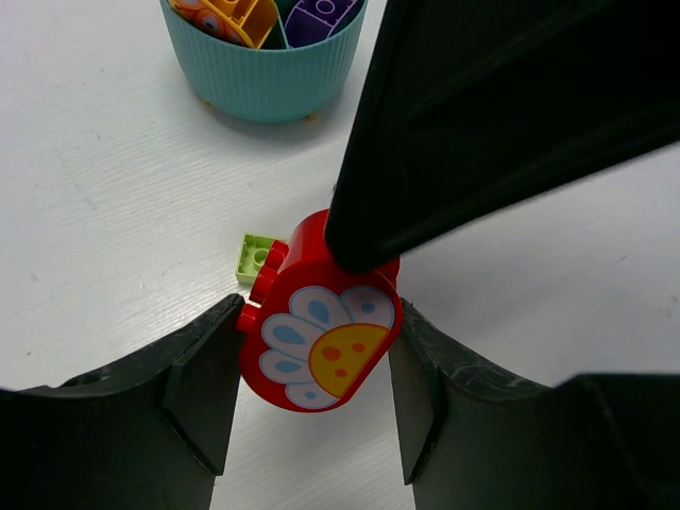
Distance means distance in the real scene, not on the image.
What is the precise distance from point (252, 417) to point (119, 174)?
0.210 meters

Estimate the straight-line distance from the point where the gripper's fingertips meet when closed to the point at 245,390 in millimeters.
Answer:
162

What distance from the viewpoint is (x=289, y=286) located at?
0.113 m

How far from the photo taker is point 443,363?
3.35 inches

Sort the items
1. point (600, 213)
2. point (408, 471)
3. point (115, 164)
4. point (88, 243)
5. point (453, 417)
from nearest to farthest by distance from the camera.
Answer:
point (453, 417) < point (408, 471) < point (88, 243) < point (115, 164) < point (600, 213)

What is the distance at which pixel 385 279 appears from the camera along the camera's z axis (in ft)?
0.357

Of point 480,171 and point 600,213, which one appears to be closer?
point 480,171

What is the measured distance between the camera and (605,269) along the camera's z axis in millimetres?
352

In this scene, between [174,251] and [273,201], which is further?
[273,201]

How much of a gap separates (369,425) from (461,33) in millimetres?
265

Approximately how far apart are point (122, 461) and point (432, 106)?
7.9 centimetres

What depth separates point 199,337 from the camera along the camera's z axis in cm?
10.1

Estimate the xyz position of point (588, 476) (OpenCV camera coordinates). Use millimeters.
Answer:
(24, 20, 38)

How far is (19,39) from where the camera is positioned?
35.1 centimetres

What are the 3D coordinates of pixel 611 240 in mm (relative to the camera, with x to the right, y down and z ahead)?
(246, -16, 363)

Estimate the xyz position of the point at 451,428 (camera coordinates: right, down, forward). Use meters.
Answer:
(0.020, 0.028, 0.070)

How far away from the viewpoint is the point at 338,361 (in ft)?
0.406

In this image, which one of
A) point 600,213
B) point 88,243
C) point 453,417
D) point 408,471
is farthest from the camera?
point 600,213

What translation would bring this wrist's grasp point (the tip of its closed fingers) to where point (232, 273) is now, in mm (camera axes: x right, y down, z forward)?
(-69, -6, 160)

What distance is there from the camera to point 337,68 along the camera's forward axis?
30.7 cm

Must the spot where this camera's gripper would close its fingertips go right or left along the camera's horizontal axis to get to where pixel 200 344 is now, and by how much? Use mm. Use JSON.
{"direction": "left", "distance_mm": 25}

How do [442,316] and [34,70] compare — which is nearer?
[442,316]

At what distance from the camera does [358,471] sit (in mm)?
276

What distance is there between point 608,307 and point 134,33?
1.550 feet

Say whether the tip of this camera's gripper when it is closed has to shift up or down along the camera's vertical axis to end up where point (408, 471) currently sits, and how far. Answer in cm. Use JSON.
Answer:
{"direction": "down", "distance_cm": 3.7}

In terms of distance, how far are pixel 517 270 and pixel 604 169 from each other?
296mm
